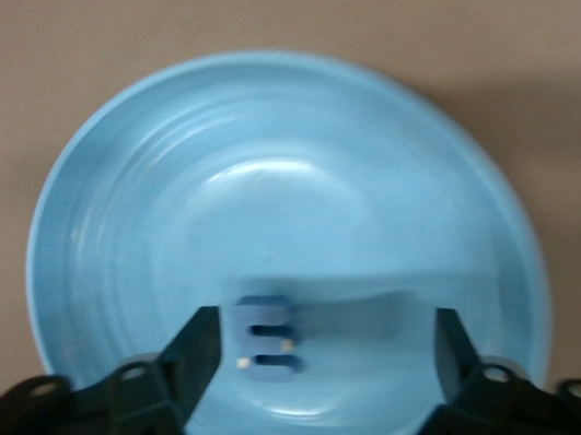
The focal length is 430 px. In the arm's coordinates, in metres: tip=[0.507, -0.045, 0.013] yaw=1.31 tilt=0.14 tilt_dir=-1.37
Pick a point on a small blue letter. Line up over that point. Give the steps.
Small blue letter: pixel (265, 338)
Going straight down, the gripper lands at: (333, 320)
Offset right in the picture ≈ -0.028 m
Offset up in the picture ≈ -0.007 m
Picture right, in the arm's axes = (cos(yaw), sin(yaw)) = (cos(1.31), sin(1.31)) = (0.258, 0.966)
Picture up, in the arm's axes = (-sin(yaw), cos(yaw)) = (-0.966, 0.258)
Move = offset right × picture right + offset up × picture up = -0.028 × (0.258, 0.966) + (-0.007) × (-0.966, 0.258) = (0.000, -0.029) m
Goal = tip + move = (0.507, -0.045) + (0.000, -0.029) = (0.507, -0.074) m
Distance to move = √(0.000² + (-0.029)²) = 0.029 m
Already lined up (within 0.02 m)? 0.029 ≥ 0.02, so no
